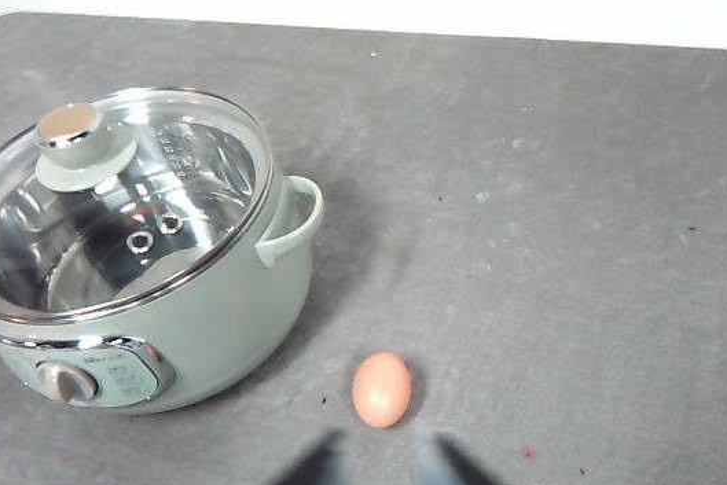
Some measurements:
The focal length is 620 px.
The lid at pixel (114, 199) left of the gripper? Yes
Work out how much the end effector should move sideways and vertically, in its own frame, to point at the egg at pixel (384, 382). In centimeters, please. Left 0.6 cm / down 12.5 cm
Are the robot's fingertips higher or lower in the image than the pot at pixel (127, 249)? Lower
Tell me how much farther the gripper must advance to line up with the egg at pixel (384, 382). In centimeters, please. About 27.6 cm
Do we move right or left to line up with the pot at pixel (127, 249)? Left
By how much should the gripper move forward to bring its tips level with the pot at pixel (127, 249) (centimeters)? About 38.5 cm
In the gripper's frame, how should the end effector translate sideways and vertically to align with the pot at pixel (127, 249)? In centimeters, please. Left 21.8 cm / down 5.7 cm
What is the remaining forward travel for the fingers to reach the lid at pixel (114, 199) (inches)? About 15.2 in
